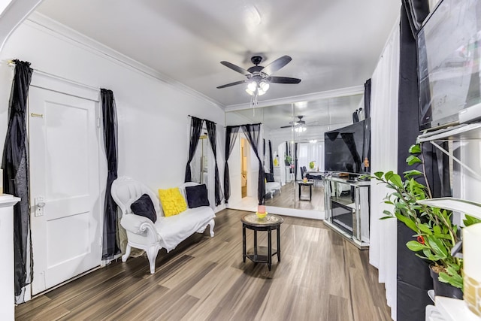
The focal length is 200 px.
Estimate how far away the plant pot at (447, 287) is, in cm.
95.8
